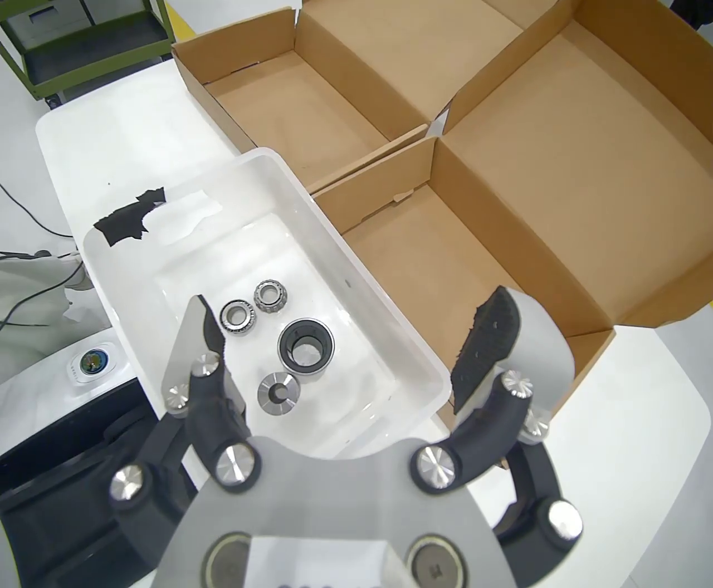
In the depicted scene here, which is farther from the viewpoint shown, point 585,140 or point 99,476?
point 99,476

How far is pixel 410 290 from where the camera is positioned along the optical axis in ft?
1.116

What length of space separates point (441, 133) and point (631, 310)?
30.8 cm

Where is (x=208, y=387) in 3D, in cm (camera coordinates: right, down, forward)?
(-4.2, 3.1, 7.9)

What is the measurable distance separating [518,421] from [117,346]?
64.8 cm

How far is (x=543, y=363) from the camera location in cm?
7.3

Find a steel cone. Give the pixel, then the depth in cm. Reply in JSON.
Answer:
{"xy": [278, 392], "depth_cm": 25.2}

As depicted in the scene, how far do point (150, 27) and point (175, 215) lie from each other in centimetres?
157.0

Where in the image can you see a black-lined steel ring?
[304,345]

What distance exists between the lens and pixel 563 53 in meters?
0.275

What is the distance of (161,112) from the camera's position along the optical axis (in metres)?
0.393

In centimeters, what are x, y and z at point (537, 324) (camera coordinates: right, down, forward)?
(5.7, 1.2, 7.7)

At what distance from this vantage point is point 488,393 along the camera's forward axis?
7.4cm

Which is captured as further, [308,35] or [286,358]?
[308,35]

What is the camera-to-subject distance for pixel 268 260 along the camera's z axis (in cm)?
33.5

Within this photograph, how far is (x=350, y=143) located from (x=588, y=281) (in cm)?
36.5

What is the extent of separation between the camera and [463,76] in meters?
0.353

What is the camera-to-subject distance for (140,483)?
0.203ft

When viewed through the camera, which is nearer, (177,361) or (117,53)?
(177,361)
